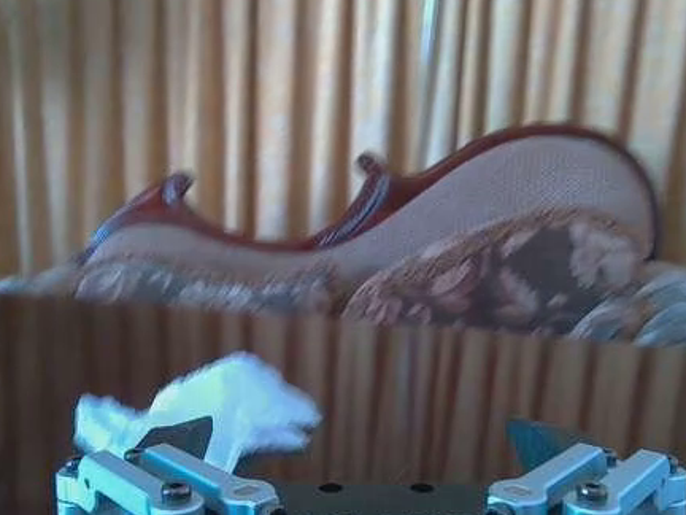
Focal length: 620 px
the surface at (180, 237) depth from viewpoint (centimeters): 182.3
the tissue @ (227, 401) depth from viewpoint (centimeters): 35.9
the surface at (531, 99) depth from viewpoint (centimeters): 226.2
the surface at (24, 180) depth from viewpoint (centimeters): 246.4
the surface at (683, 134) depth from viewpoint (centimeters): 219.9
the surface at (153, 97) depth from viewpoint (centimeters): 238.0
